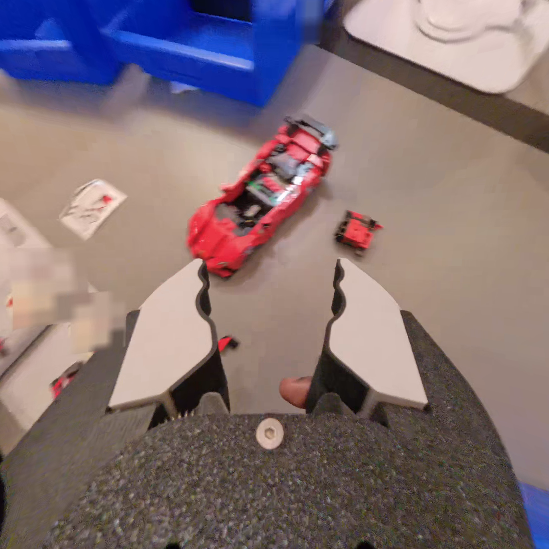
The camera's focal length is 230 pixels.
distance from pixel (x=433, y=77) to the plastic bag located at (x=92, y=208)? Approx. 43.7 cm.
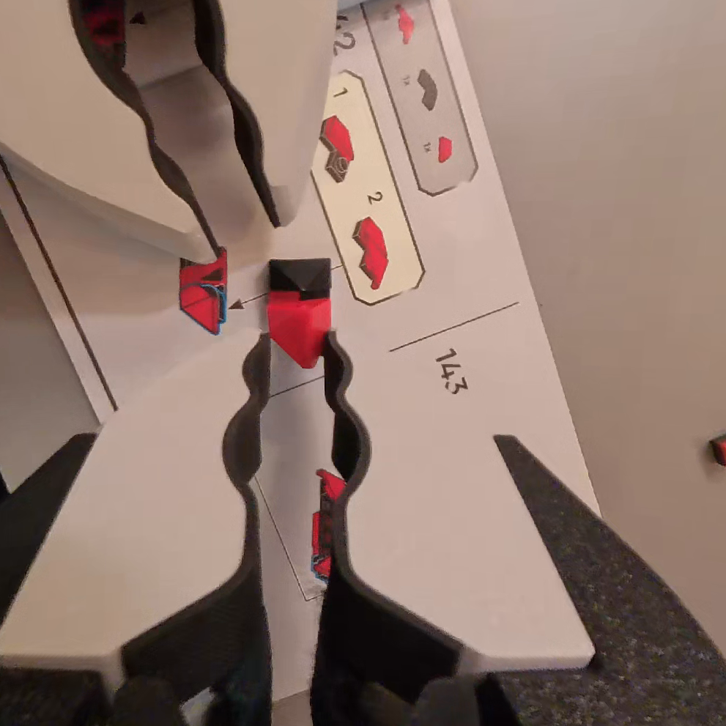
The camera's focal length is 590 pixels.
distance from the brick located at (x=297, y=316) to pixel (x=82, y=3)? Approx. 9.4 cm.
